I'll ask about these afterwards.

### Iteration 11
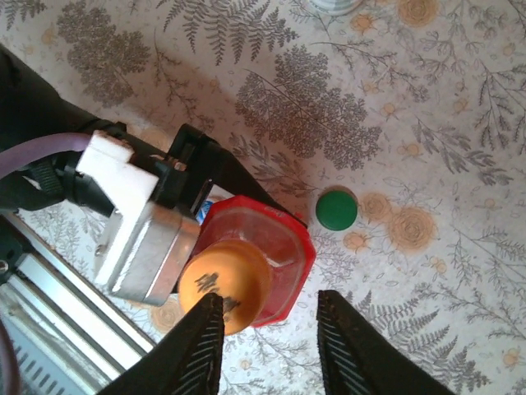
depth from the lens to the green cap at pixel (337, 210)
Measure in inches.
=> 12.4 inches
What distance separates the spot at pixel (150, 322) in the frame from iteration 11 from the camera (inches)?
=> 13.4 inches
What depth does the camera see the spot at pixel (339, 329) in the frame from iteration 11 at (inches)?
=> 2.8 inches

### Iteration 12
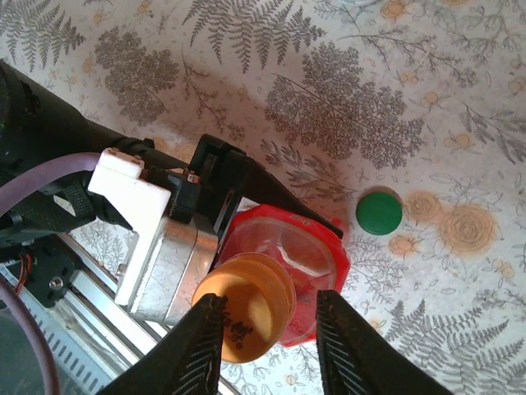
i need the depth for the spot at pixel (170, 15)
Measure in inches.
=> 14.0 inches
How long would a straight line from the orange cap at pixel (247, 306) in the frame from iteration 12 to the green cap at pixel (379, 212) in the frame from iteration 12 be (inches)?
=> 8.9 inches
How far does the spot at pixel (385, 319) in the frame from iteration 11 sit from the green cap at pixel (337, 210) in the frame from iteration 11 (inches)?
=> 4.6 inches

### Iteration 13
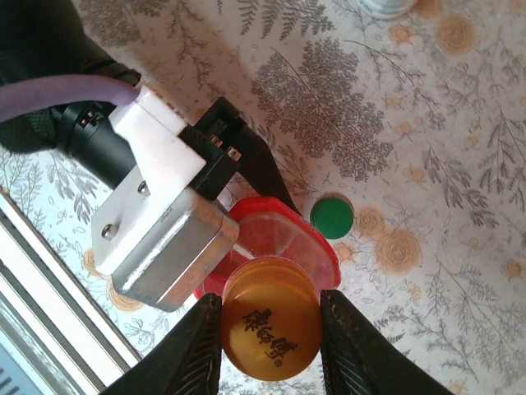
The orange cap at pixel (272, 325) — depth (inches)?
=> 3.5 inches
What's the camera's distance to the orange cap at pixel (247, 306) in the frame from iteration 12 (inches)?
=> 3.7 inches

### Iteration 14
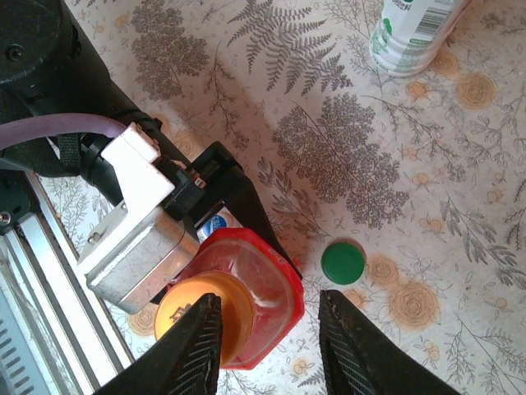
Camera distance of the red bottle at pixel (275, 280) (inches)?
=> 5.7 inches
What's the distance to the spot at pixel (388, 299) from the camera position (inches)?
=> 11.9 inches
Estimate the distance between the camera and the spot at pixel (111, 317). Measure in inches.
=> 13.1 inches
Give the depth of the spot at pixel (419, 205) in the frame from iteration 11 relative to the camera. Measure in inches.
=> 12.3 inches
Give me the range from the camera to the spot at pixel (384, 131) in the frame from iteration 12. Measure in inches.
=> 11.7 inches
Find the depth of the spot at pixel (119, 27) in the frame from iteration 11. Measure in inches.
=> 13.8 inches
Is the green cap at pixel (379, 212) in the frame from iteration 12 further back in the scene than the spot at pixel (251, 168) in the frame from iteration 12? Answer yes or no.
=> yes
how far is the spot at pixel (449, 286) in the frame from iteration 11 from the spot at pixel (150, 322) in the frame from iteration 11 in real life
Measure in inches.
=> 12.0 inches
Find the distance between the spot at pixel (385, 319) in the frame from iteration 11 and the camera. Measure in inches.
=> 12.4 inches
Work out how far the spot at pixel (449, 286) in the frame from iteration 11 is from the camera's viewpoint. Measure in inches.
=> 12.1 inches
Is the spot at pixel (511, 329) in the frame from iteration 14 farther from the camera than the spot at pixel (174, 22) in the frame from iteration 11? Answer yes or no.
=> no
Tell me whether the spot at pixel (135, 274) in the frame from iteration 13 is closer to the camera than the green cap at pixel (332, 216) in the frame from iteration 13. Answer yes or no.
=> yes
